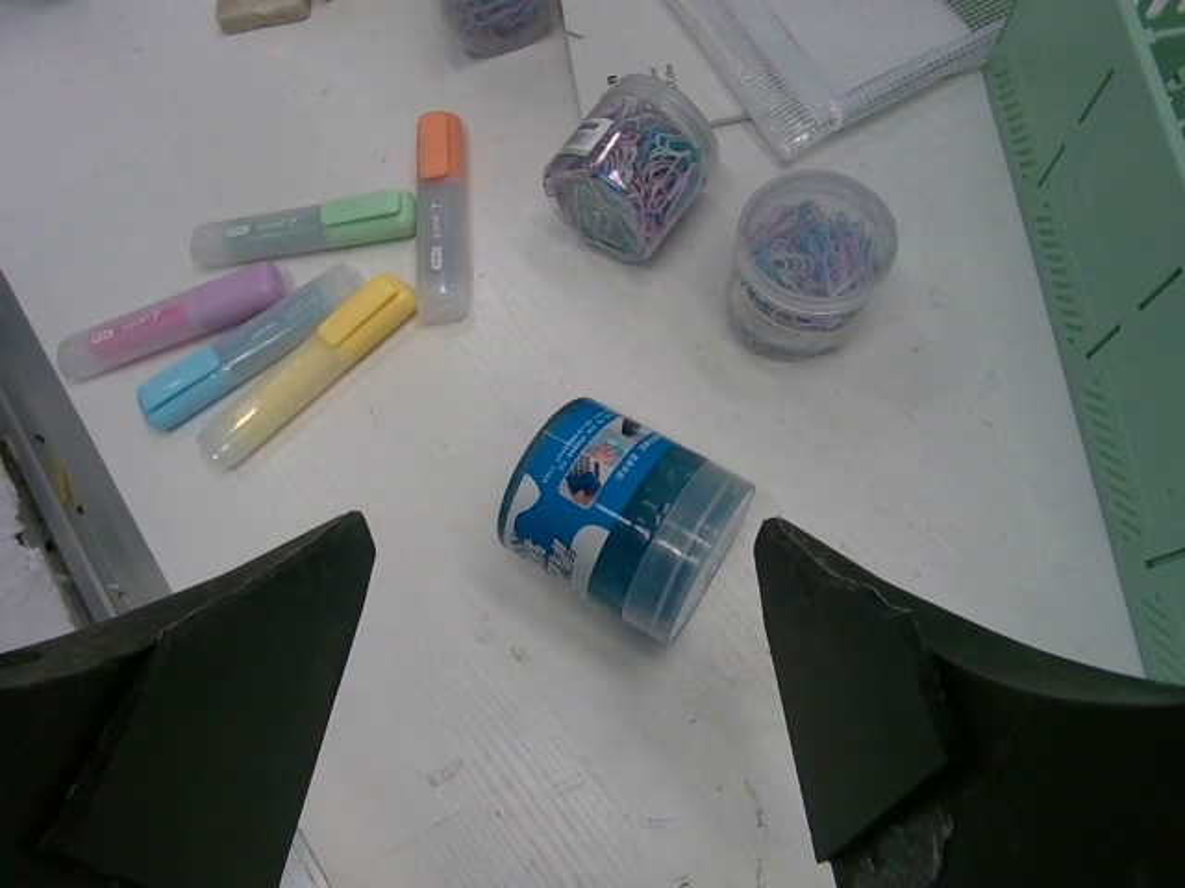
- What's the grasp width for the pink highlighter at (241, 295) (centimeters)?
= 2.2
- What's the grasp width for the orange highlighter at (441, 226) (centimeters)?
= 2.3
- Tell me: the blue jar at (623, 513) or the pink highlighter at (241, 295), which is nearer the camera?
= blue jar
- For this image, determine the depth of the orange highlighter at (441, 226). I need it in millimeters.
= 344
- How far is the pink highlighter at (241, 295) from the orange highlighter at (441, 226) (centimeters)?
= 10.1
